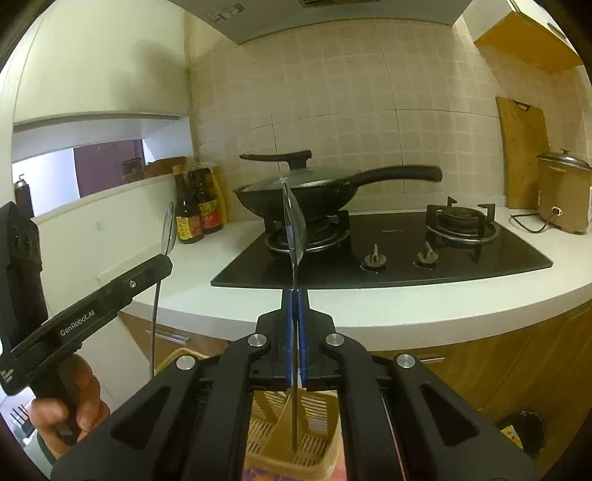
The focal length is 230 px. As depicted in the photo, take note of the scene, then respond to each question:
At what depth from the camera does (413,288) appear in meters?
0.315

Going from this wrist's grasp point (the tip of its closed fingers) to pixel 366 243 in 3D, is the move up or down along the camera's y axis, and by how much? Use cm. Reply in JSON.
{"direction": "up", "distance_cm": 3.0}

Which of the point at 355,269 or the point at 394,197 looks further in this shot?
the point at 394,197

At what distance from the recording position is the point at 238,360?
67mm

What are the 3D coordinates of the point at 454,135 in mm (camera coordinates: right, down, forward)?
(576, -381, 607)

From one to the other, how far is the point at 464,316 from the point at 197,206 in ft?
2.601

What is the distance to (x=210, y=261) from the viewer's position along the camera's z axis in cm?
54.5

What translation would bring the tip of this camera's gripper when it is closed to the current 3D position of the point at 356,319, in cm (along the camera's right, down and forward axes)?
(8.0, 6.8, 15.4)

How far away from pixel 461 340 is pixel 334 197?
1.149ft

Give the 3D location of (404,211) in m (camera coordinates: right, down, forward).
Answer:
(0.387, -0.104, 0.735)

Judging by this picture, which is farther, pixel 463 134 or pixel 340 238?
pixel 463 134

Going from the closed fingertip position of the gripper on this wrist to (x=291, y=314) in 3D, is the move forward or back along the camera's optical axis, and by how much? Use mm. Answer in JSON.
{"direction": "back", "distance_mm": 30}

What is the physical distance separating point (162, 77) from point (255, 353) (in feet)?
3.270

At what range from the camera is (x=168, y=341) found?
0.437m

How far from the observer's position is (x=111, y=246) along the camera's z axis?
19.12 inches

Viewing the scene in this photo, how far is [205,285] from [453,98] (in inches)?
38.48

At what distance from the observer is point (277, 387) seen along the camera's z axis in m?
0.065

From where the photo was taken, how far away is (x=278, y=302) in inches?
13.63

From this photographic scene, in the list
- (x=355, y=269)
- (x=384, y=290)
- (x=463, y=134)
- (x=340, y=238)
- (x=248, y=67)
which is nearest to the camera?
(x=384, y=290)

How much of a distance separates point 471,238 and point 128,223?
36.01 inches

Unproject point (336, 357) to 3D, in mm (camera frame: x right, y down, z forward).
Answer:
(15, 41, 71)

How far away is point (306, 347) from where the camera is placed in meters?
0.078

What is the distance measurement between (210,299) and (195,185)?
52.4 cm

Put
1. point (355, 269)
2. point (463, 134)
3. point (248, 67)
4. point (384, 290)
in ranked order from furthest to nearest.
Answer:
point (248, 67) → point (463, 134) → point (355, 269) → point (384, 290)

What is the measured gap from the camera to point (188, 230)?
2.301 ft

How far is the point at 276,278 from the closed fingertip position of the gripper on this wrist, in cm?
28.8

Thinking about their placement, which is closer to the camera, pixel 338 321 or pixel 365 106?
pixel 338 321
